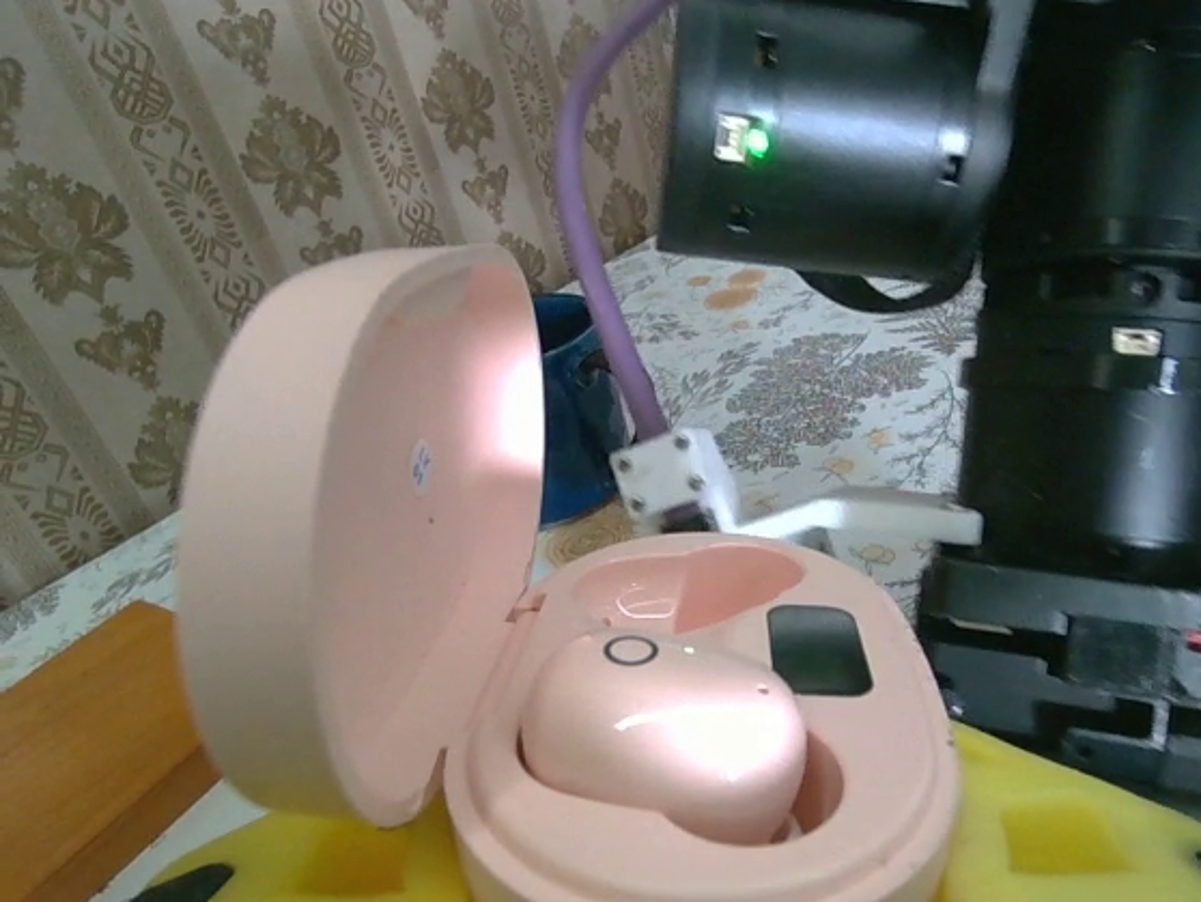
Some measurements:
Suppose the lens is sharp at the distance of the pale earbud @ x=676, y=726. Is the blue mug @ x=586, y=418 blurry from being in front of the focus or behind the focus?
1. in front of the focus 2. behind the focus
2.
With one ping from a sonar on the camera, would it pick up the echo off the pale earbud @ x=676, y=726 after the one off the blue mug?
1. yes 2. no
2.
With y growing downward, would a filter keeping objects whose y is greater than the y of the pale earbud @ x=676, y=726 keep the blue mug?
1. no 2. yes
1.
